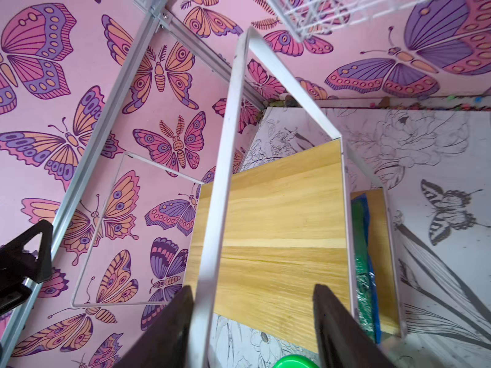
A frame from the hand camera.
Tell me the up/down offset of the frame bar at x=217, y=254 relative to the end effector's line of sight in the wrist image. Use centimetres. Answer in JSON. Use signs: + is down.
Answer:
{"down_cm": -1.7}
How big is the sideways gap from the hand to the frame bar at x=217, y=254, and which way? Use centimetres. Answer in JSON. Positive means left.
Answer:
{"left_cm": 1.8}
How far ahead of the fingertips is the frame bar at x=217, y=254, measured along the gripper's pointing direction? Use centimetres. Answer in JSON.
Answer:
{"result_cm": 0.8}
